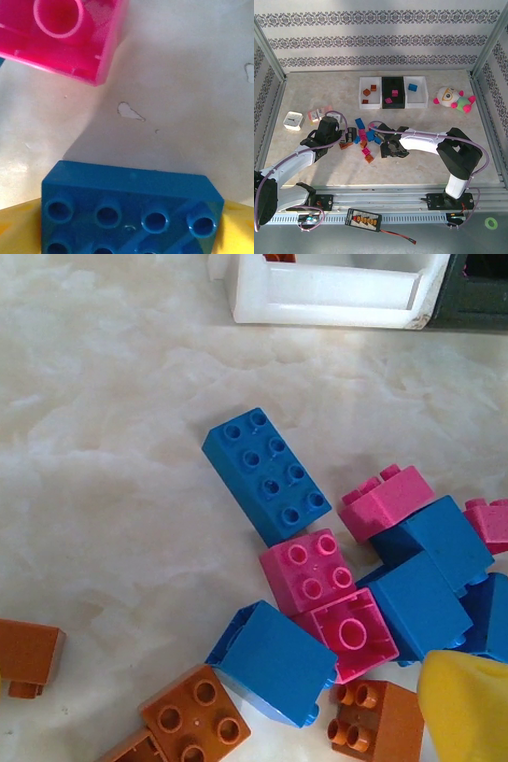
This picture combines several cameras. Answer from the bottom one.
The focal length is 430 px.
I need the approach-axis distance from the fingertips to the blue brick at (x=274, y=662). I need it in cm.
5.1 cm in the pointing direction.
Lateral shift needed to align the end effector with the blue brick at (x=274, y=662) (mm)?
Roughly 26 mm right.
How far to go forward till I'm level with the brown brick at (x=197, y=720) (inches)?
Estimated 1.5 in.
